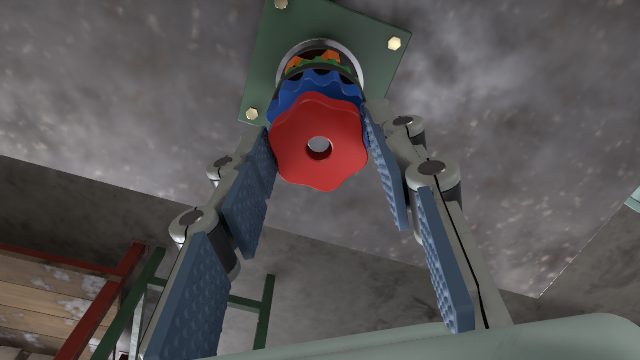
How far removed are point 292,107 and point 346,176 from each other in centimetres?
4.3

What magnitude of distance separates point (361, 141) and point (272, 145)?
4.3 cm

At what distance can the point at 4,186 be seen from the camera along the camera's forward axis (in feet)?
4.672

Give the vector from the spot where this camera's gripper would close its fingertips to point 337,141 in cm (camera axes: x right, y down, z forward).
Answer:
(0.9, -0.6, 0.4)

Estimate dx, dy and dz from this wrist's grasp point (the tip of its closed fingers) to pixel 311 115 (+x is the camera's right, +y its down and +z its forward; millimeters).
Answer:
(-3, -17, -2)

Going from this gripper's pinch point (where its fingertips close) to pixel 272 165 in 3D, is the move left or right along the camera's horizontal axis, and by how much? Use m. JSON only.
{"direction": "left", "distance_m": 0.023}

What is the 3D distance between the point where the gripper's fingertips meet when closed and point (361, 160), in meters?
0.023

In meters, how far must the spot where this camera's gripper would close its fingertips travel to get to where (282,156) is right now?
0.019

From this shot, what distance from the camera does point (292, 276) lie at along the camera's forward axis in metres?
1.658

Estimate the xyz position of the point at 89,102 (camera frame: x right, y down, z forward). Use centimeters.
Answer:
(-19.4, -6.5, 30.7)

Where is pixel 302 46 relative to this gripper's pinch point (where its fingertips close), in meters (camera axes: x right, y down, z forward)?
(-0.012, -0.083, 0.089)

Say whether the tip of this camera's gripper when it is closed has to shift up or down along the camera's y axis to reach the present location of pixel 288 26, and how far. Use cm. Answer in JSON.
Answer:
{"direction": "up", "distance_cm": 10.1}

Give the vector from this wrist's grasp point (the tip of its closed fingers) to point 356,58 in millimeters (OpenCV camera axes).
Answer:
(27, -76, 96)

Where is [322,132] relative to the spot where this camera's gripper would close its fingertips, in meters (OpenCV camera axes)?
(0.002, -0.010, 0.002)

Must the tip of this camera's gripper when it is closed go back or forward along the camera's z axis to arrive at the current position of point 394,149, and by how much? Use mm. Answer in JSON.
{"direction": "back", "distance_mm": 41}

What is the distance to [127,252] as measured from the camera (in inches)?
58.93

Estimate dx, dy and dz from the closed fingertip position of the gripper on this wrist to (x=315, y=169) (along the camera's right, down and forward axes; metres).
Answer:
(-0.001, 0.007, 0.012)

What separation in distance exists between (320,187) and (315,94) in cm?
4.7

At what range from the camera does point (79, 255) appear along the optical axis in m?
1.600

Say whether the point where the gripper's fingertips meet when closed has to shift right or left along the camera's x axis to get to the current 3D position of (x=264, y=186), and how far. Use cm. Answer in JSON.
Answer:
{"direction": "left", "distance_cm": 2.4}
